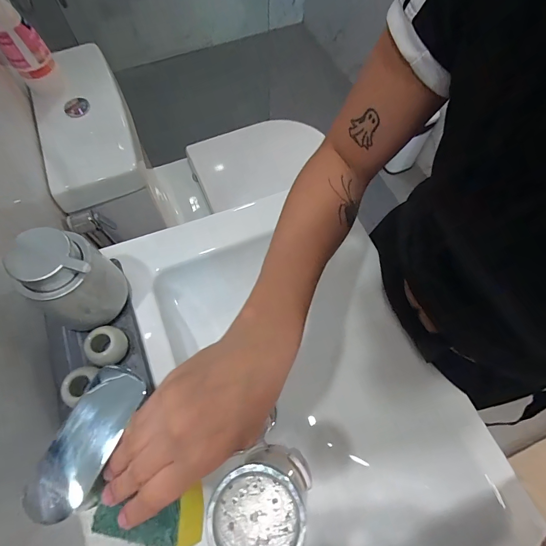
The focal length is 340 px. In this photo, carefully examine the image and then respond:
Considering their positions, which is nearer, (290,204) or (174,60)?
(290,204)

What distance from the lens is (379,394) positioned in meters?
0.45

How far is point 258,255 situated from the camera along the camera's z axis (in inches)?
19.88

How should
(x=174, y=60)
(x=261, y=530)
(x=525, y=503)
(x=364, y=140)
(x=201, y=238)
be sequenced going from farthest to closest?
1. (x=174, y=60)
2. (x=201, y=238)
3. (x=525, y=503)
4. (x=364, y=140)
5. (x=261, y=530)

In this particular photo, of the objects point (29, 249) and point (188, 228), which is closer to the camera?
point (29, 249)

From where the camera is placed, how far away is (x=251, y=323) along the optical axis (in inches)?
9.21

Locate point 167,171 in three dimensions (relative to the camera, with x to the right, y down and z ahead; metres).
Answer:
(-0.344, -0.332, 1.114)

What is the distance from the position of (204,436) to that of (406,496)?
0.33 metres

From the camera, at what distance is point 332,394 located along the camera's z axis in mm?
465

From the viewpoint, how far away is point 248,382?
0.22 metres

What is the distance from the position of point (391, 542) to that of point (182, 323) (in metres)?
0.37

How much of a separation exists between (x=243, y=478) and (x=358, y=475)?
0.27m

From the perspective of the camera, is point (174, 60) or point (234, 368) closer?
point (234, 368)

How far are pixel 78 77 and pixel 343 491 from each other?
0.97 meters

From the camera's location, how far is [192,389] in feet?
0.71

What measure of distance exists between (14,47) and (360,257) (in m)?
0.70

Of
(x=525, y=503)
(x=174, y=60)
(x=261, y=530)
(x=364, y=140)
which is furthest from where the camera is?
(x=174, y=60)

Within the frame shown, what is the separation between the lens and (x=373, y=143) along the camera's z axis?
0.29 m

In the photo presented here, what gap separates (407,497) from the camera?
1.313 feet

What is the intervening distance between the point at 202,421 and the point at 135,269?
31.4 centimetres

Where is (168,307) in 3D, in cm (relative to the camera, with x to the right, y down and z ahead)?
(-15.1, 5.0, 49.2)

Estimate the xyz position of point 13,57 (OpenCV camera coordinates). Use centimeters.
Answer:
(-46.7, -38.7, 61.3)

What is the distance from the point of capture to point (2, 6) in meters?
0.56
